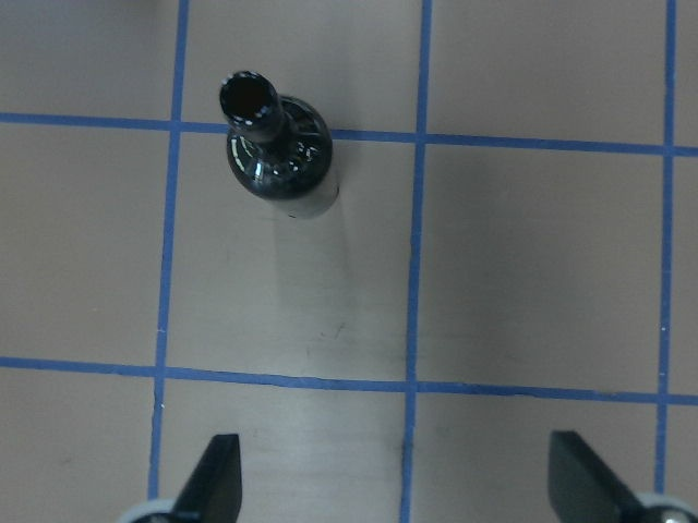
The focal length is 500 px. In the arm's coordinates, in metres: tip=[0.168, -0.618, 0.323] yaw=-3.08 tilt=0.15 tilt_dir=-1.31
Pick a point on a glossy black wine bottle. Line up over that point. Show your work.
Glossy black wine bottle: pixel (279, 141)
Spot straight below the gripper: (375, 336)
Gap right in the picture ≈ -0.057 m
Gap up in the picture ≈ 0.135 m
Picture right, in the arm's axes = (cos(yaw), sin(yaw)) = (cos(-3.08), sin(-3.08)) = (-0.998, -0.062)
Picture up, in the arm's axes = (-sin(yaw), cos(yaw)) = (0.062, -0.998)
Move = gap right · picture right + gap up · picture up = -0.057 · (-0.998, -0.062) + 0.135 · (0.062, -0.998) = (0.065, -0.131) m
Goal = tip + move = (0.168, -0.618) + (0.065, -0.131) = (0.233, -0.749) m
Length of the move = √(0.065² + (-0.131)²) = 0.146 m
Lined up before moving (within 0.02 m)? 0.146 ≥ 0.02, so no
